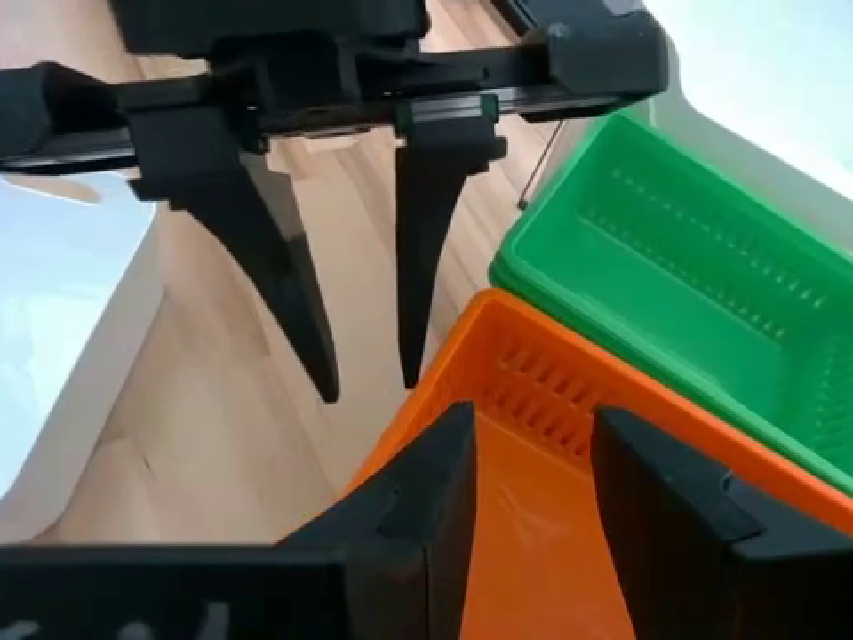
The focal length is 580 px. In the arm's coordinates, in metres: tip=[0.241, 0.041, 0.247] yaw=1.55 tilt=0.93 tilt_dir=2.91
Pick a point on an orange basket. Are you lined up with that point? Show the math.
Orange basket: at (519, 365)
Going straight down, the gripper lands at: (381, 591)
Error right in the picture ≈ 0.023 m
Error up in the picture ≈ 0.053 m
Picture right, in the arm's axes = (cos(yaw), sin(yaw)) = (cos(1.55), sin(1.55)) = (0.021, 1.000)
Picture up, in the arm's axes = (-sin(yaw), cos(yaw)) = (-1.000, 0.021)
Move = error right × picture right + error up × picture up = 0.023 × (0.021, 1.000) + 0.053 × (-1.000, 0.021) = (-0.053, 0.024) m
New position = tip + move = (0.241, 0.041) + (-0.053, 0.024) = (0.188, 0.065) m
Length of the move = √((-0.053)² + 0.024²) = 0.058 m
Lined up (within 0.02 m)? 0.058 ≥ 0.02, so no
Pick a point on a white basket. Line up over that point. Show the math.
White basket: at (41, 278)
Going straight down, the gripper lands at: (381, 591)
Error right in the picture ≈ -0.232 m
Error up in the picture ≈ 0.173 m
Picture right, in the arm's axes = (cos(yaw), sin(yaw)) = (cos(1.55), sin(1.55)) = (0.021, 1.000)
Picture up, in the arm's axes = (-sin(yaw), cos(yaw)) = (-1.000, 0.021)
Move = error right × picture right + error up × picture up = -0.232 × (0.021, 1.000) + 0.173 × (-1.000, 0.021) = (-0.178, -0.228) m
New position = tip + move = (0.241, 0.041) + (-0.178, -0.228) = (0.063, -0.187) m
Length of the move = √((-0.178)² + (-0.228)²) = 0.289 m
Lined up before moving (within 0.02 m)? 0.289 ≥ 0.02, so no
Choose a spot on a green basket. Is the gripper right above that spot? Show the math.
Green basket: at (665, 265)
Going straight down, the gripper lands at: (381, 591)
Error right in the picture ≈ 0.111 m
Error up in the picture ≈ 0.134 m
Picture right, in the arm's axes = (cos(yaw), sin(yaw)) = (cos(1.55), sin(1.55)) = (0.021, 1.000)
Picture up, in the arm's axes = (-sin(yaw), cos(yaw)) = (-1.000, 0.021)
Move = error right × picture right + error up × picture up = 0.111 × (0.021, 1.000) + 0.134 × (-1.000, 0.021) = (-0.132, 0.114) m
New position = tip + move = (0.241, 0.041) + (-0.132, 0.114) = (0.109, 0.155) m
Length of the move = √((-0.132)² + 0.114²) = 0.174 m
Lined up (within 0.02 m)? 0.174 ≥ 0.02, so no
